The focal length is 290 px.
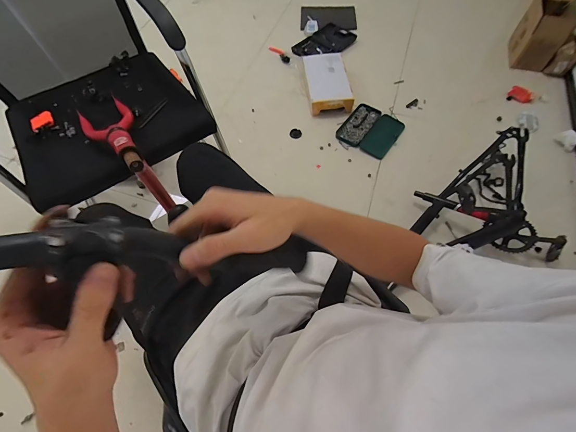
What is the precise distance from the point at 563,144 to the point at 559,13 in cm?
59.4

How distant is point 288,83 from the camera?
1.479m

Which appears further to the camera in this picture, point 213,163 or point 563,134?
point 563,134

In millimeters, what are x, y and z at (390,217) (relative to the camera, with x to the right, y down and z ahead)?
(416, 7, 1193)

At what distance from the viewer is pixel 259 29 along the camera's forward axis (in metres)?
1.696

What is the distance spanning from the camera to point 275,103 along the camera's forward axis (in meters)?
1.440

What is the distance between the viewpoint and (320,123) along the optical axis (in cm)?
136.4

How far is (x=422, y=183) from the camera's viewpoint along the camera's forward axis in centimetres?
124.8

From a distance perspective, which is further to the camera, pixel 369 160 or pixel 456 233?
pixel 369 160

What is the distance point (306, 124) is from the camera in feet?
4.488

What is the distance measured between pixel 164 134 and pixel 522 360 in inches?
33.24

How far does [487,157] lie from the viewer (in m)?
1.207

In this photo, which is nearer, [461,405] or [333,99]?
[461,405]

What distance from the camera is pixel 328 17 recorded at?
5.442ft

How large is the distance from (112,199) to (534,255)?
1.611m

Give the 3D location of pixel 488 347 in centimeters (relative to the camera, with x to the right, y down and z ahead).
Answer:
(15.2, 10.0, 22.2)

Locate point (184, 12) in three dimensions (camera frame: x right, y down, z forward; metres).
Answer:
(-0.667, -1.312, 1.894)

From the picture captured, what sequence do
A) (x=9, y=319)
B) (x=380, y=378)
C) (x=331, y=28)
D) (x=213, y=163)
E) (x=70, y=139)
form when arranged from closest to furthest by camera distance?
1. (x=9, y=319)
2. (x=380, y=378)
3. (x=213, y=163)
4. (x=70, y=139)
5. (x=331, y=28)

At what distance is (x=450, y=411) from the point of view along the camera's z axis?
0.659 feet

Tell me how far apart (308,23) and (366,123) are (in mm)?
800

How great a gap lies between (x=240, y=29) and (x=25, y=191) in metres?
1.463

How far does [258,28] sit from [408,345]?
189.1cm

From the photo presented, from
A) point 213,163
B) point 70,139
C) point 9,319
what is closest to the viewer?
point 9,319
